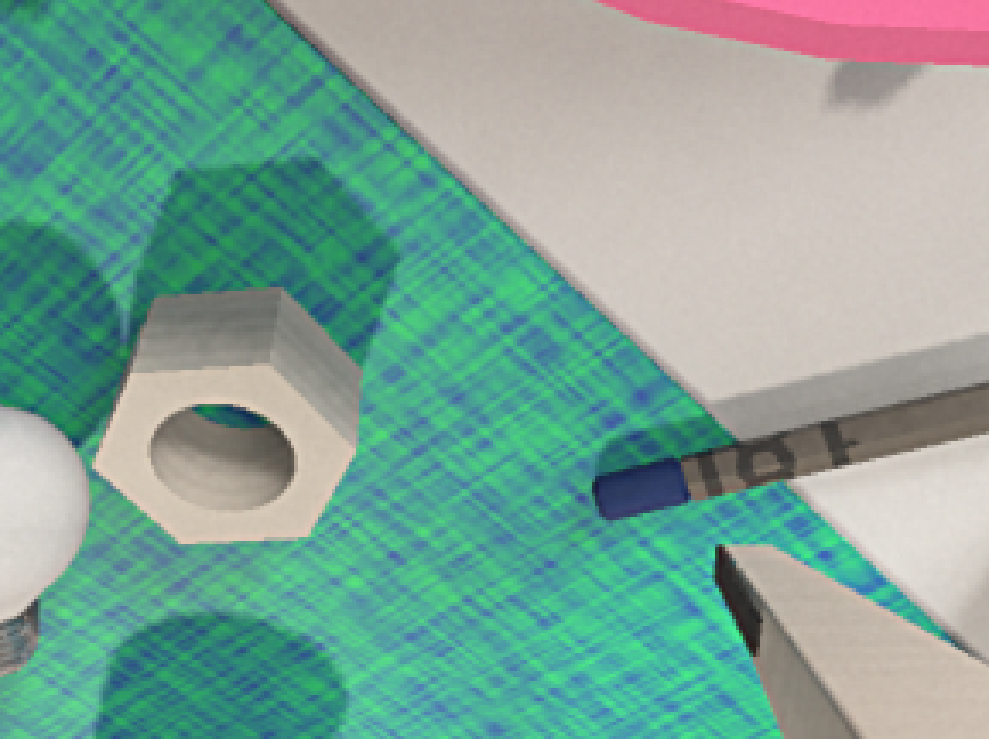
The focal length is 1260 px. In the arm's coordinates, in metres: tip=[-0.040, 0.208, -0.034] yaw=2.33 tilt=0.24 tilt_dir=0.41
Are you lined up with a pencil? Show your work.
Pencil: pixel (908, 425)
Spot straight below the gripper: (330, 439)
Gap right in the image ≈ 0.080 m
Gap up in the image ≈ -0.003 m
Image right, in the arm's axes = (cos(yaw), sin(yaw)) = (cos(2.33), sin(2.33)) = (-0.688, 0.725)
Image up, in the arm's axes = (-sin(yaw), cos(yaw)) = (-0.725, -0.688)
Move = gap right × image right + gap up × image up = 0.080 × (-0.688, 0.725) + (-0.003) × (-0.725, -0.688) = (-0.053, 0.060) m
New position = tip + move = (-0.040, 0.208) + (-0.053, 0.060) = (-0.093, 0.268) m
Length of the move = √((-0.053)² + 0.060²) = 0.080 m
Lined up (within 0.02 m)? 0.080 ≥ 0.02, so no
